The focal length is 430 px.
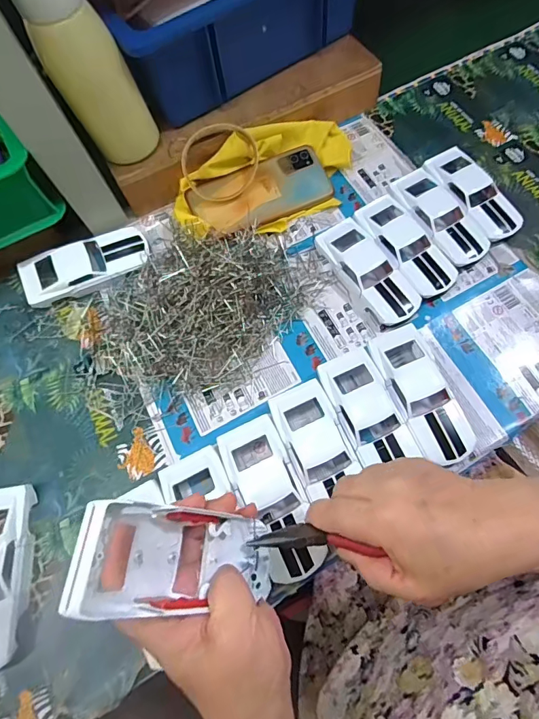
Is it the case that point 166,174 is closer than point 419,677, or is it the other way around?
point 419,677

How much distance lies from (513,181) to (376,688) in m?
0.533

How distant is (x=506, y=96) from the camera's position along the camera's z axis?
537 mm

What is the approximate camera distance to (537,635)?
226 millimetres

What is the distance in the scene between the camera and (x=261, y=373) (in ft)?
1.435

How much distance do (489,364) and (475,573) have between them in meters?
0.229

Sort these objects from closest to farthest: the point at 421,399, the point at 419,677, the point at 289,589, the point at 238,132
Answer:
the point at 419,677 → the point at 289,589 → the point at 421,399 → the point at 238,132

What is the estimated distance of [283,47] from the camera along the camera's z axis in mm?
467

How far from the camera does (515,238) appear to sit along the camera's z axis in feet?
1.500

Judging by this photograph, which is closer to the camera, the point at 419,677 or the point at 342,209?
the point at 419,677

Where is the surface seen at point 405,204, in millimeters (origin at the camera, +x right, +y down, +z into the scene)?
(154, -175, 458)

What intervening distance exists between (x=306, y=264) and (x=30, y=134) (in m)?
0.281

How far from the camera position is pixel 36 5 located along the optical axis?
32.3 cm

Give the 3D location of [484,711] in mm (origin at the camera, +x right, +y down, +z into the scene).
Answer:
(107, 173, 223)

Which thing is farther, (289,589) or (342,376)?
(342,376)

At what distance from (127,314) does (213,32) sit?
0.293 m

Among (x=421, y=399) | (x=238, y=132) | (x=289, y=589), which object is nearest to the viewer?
(x=289, y=589)

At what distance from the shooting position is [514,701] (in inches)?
8.49

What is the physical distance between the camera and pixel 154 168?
0.466 m

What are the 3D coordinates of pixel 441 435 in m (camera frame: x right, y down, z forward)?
(0.154, 0.066, 0.378)

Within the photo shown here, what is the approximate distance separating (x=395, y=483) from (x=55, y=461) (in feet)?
1.041

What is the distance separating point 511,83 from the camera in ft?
1.782

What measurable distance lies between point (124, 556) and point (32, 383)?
0.864 ft
